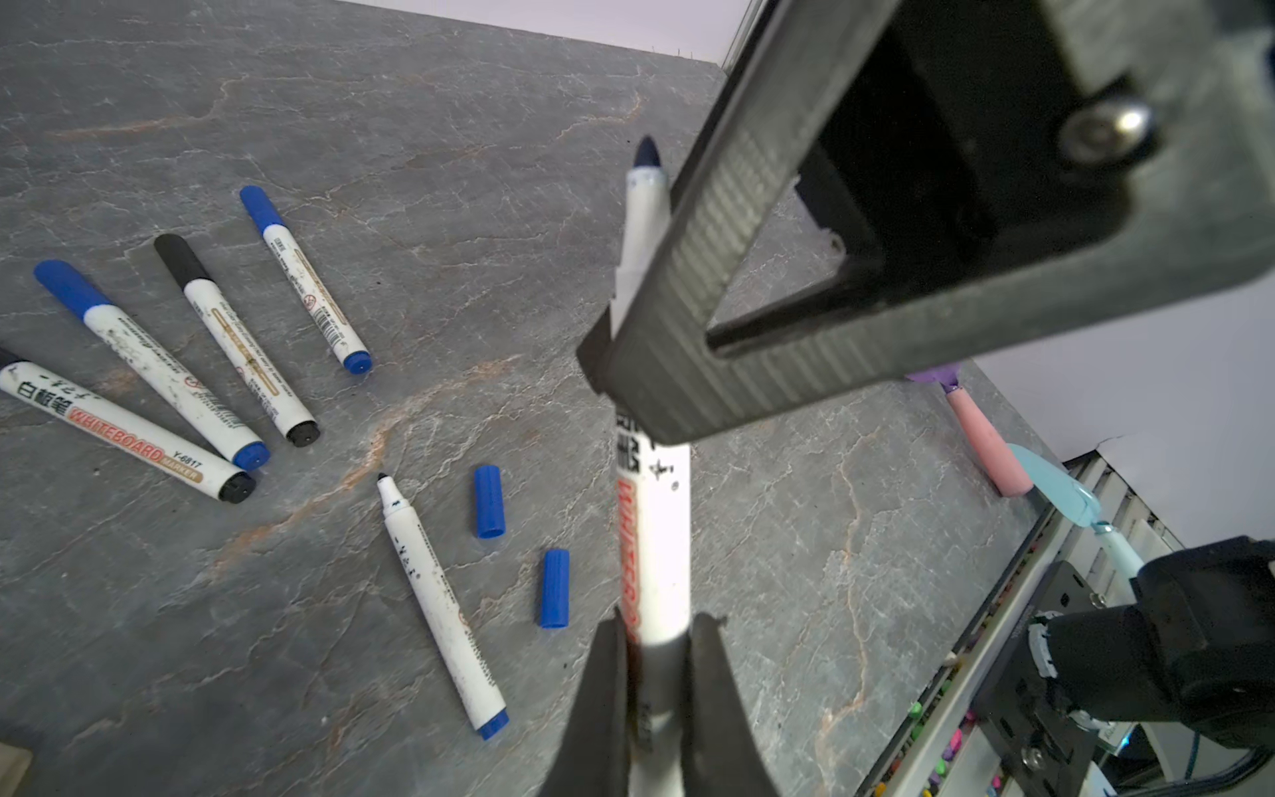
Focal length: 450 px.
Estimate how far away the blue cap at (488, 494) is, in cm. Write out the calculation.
Real size ≈ 3.6 cm
Edges: (487, 465), (491, 538)
Size in pixels = sqrt((491 - 487)^2 + (538 - 465)^2) = 73 px
Distance = focal length * real size / size in pixels = 450 * 3.6 / 73 = 22.2 cm
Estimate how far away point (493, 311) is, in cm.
30.8
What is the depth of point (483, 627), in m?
0.214
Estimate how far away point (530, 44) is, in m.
0.512
